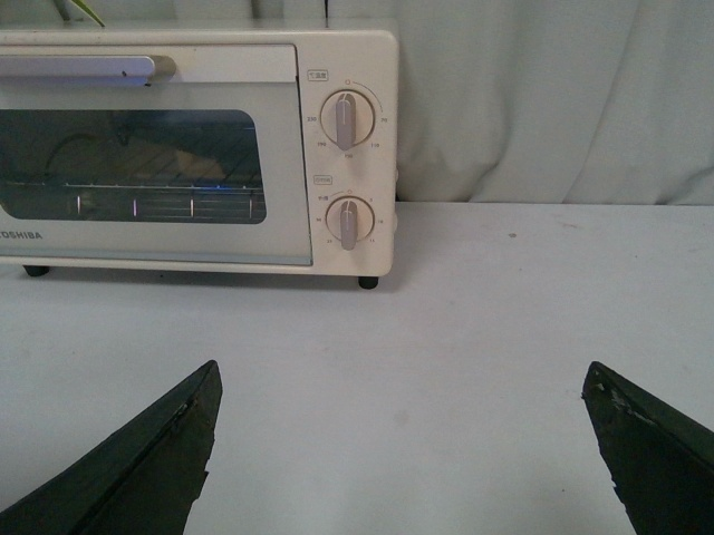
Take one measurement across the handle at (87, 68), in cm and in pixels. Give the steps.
Actual span ≈ 1.7 cm
Opposite edges: (87, 56), (87, 84)
Span in pixels = 84 − 56 = 28 px
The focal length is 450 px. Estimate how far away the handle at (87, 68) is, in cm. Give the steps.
Depth = focal length × actual span / span in pixels = 450 × 1.7 / 28 = 27.3 cm
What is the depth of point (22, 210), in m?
0.36
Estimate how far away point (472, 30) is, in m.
0.44
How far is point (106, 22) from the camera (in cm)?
45.6
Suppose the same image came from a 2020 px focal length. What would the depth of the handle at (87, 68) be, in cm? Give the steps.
Depth = focal length × actual span / span in pixels = 2020 × 1.7 / 28 = 122.6 cm
